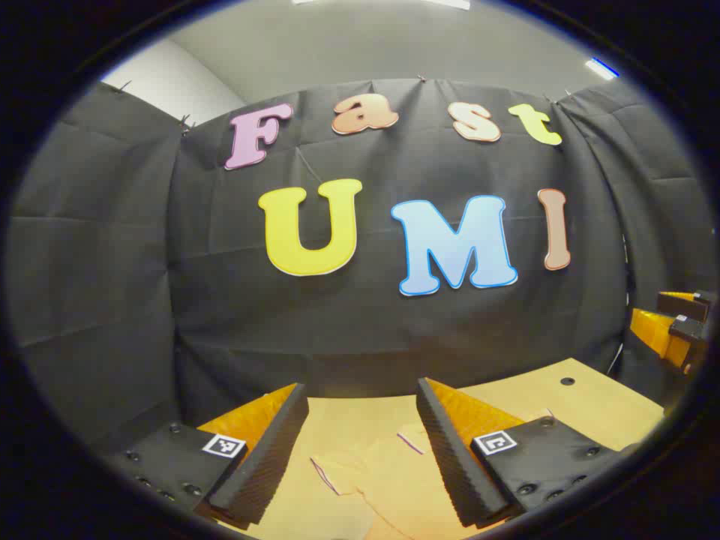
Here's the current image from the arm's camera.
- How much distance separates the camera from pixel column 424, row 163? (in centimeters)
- 41.1 cm
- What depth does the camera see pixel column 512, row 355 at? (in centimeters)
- 40.2 cm
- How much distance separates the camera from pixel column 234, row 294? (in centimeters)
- 42.6 cm
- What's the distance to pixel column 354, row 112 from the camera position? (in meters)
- 0.423 m
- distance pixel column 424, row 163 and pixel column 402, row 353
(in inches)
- 16.3 in
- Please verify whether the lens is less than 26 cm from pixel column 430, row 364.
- no
